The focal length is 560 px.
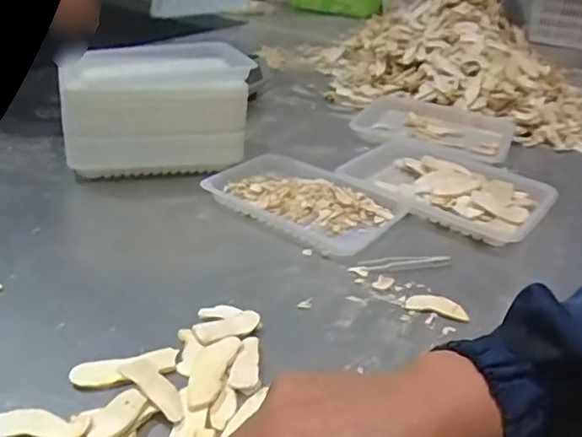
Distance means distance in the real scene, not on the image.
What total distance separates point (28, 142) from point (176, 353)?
1.621ft

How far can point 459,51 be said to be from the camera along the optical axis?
114.5 cm

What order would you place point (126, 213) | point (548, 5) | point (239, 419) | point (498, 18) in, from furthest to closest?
point (548, 5) → point (498, 18) → point (126, 213) → point (239, 419)

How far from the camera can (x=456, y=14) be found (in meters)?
1.216

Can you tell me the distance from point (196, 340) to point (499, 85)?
0.851 meters

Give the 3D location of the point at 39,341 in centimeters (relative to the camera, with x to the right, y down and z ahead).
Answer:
(-21.1, 10.3, 46.9)

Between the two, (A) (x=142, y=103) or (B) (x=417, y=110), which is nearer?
(A) (x=142, y=103)

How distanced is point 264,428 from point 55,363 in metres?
0.250

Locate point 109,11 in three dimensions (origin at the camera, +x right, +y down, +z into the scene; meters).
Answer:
(-0.370, -0.422, 1.141)

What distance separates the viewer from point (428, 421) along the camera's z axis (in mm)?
265

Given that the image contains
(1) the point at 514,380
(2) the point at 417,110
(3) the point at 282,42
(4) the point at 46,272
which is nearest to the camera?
(1) the point at 514,380

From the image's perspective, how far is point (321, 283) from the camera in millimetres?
589

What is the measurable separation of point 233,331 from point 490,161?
1.822 ft

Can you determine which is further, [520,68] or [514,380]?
[520,68]

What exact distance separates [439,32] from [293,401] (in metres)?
1.083

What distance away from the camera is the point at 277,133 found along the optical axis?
100.7 centimetres

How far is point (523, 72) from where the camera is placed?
3.757ft

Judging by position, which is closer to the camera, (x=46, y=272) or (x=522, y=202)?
(x=46, y=272)

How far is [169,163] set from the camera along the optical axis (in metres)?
0.756

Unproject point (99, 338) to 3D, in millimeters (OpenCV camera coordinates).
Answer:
(-163, 102, 477)

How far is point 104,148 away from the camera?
71.5 centimetres

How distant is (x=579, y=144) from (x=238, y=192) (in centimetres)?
69.4

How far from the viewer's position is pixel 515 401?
27.2 cm
